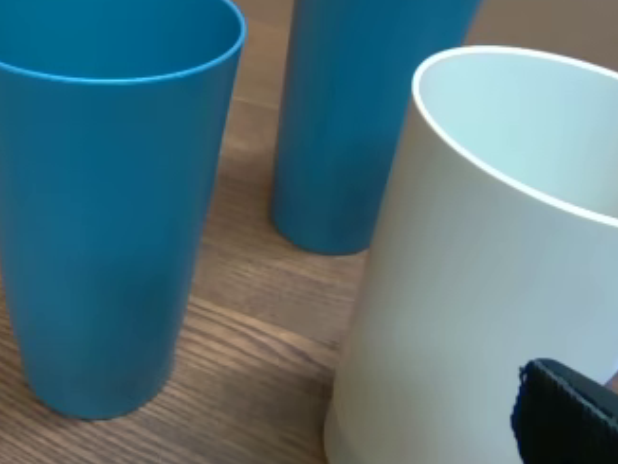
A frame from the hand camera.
TCP lateral offset to the blue cup located at [97, 44] ... 4.7 centimetres left
the blue cup located at [97, 44] camera distance ... 23.6 centimetres
fingers-to-blue cup located at [97, 44] vertical offset, tool frame ... 0.9 centimetres up
